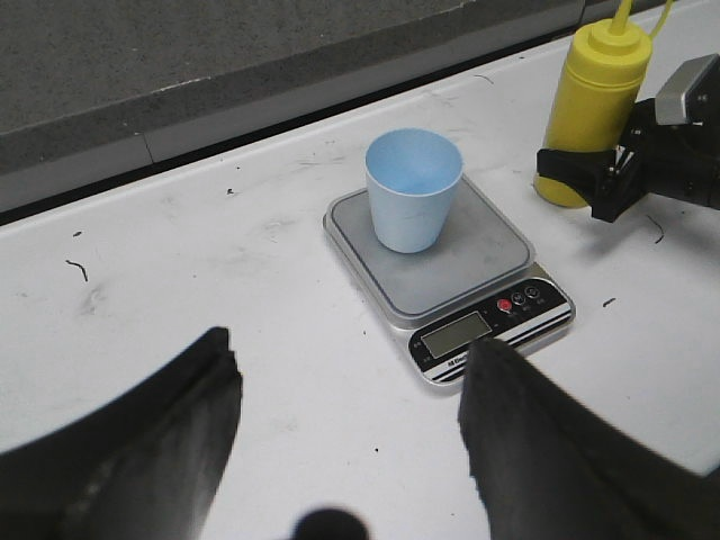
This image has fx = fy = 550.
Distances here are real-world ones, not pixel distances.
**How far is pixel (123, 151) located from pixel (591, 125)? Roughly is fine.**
Close to 43 cm.

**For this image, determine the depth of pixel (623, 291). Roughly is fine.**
Roughly 49 cm from the viewpoint.

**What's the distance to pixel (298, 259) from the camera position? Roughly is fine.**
About 51 cm.

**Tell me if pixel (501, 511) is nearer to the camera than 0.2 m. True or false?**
true

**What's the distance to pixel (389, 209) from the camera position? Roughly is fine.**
Its depth is about 42 cm.

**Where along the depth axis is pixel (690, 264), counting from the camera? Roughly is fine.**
It's 51 cm away.

